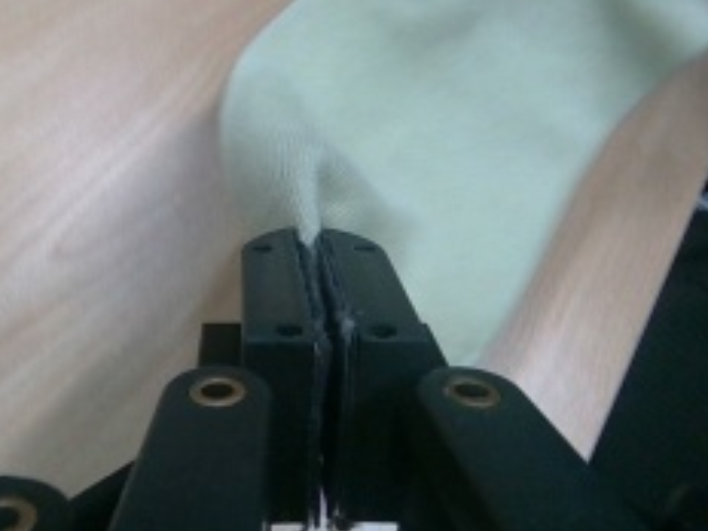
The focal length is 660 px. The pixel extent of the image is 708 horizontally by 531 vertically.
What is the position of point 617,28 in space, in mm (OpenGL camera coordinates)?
(64, 59, -177)

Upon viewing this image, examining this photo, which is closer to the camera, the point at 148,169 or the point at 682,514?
the point at 682,514

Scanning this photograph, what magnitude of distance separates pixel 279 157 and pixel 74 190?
0.06 meters

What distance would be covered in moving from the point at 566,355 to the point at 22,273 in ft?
0.45

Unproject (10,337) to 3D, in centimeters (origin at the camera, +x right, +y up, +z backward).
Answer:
(-7.3, -1.5, -13.2)

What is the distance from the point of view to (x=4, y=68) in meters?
0.17

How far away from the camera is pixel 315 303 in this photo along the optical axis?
94 millimetres

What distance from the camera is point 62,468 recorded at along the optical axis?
12.3 cm

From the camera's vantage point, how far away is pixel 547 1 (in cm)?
17.6

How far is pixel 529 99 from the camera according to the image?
0.17 m

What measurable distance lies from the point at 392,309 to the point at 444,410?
0.02 metres

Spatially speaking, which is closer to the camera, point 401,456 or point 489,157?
point 401,456

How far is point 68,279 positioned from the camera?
0.469 ft

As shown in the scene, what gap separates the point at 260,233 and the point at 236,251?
0.100ft

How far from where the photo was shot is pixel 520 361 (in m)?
0.18

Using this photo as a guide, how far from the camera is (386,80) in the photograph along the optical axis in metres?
0.16

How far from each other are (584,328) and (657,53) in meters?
0.07

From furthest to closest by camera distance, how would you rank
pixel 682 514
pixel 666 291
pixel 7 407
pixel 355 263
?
pixel 666 291 → pixel 7 407 → pixel 355 263 → pixel 682 514

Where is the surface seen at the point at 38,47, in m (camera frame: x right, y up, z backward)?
(-0.088, 0.061, -0.173)

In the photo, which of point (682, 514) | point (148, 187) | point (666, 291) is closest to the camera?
point (682, 514)

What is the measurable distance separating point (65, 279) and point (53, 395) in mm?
28

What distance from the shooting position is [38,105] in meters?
0.16

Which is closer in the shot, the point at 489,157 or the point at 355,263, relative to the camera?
the point at 355,263
